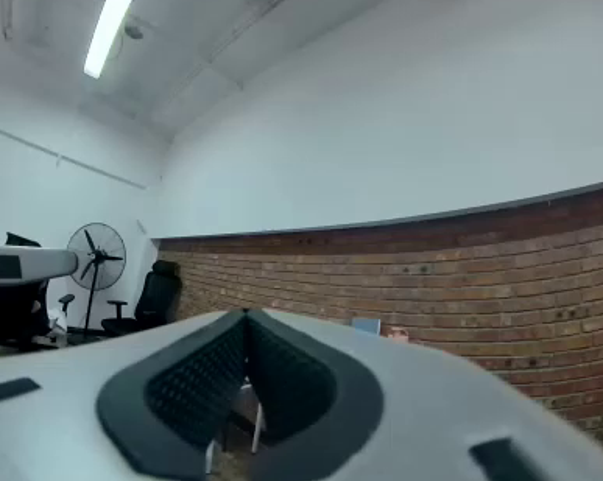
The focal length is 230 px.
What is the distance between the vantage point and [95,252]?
6.677 feet

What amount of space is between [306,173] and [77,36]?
10.003ft

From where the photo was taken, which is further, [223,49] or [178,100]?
[178,100]

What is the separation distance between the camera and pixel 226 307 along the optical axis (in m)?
1.82

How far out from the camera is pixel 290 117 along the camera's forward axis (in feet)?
5.31

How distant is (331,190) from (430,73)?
85.9cm

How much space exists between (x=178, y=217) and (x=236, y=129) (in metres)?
1.17

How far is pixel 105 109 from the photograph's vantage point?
2.24 meters

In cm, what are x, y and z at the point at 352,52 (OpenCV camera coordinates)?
(43.4, -129.5, 136.9)

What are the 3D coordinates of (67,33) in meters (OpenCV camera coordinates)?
(-2.501, -2.254, 1.131)

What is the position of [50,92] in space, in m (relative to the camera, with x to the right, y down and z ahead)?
(-3.205, -1.839, 1.558)

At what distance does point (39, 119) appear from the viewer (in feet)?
4.97

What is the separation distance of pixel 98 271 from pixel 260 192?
2.21 meters

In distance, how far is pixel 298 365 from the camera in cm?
8.5

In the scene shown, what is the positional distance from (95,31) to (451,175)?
2.76 meters

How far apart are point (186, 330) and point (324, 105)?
167.7 cm

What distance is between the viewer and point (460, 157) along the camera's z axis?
0.95 metres

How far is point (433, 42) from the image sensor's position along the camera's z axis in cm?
103.9

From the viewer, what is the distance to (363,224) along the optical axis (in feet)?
4.04

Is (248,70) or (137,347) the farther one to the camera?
(248,70)

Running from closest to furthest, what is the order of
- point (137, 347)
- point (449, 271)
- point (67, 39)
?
point (137, 347)
point (449, 271)
point (67, 39)

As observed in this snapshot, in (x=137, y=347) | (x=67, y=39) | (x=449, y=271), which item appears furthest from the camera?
(x=67, y=39)

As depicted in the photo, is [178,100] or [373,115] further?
[178,100]
